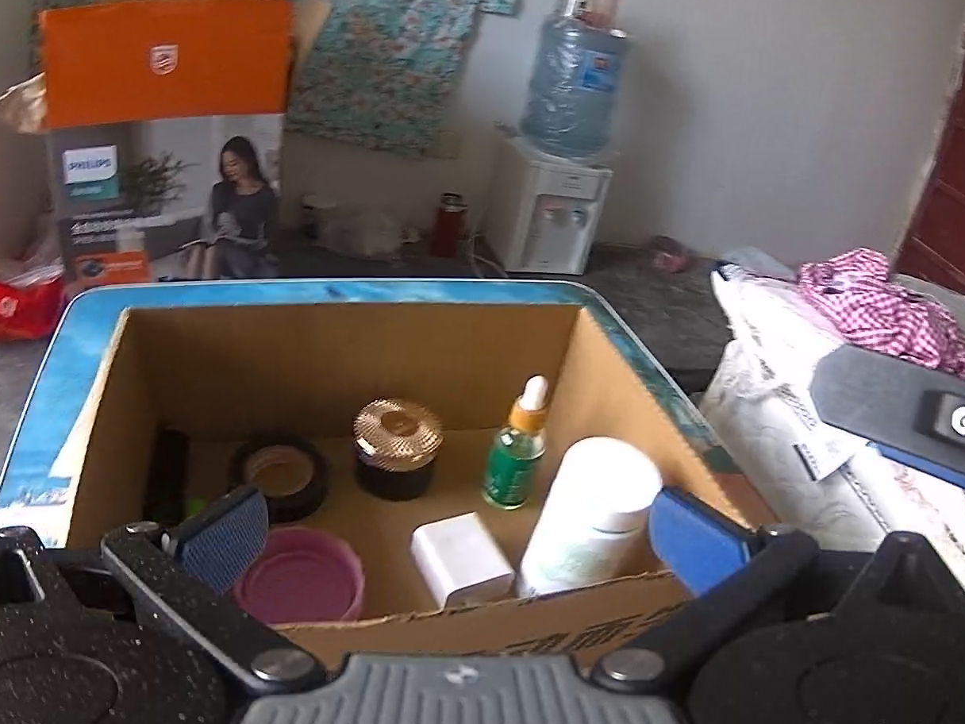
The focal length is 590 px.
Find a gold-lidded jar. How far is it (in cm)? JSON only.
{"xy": [398, 437], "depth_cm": 38.0}
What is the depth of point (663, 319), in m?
1.737
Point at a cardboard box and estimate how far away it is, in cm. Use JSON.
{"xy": [222, 375], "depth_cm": 37.5}
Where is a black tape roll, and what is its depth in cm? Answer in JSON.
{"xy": [284, 465], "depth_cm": 38.5}
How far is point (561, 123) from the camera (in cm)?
156.7
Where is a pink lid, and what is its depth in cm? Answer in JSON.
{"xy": [305, 576], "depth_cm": 32.3}
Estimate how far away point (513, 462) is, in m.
0.376
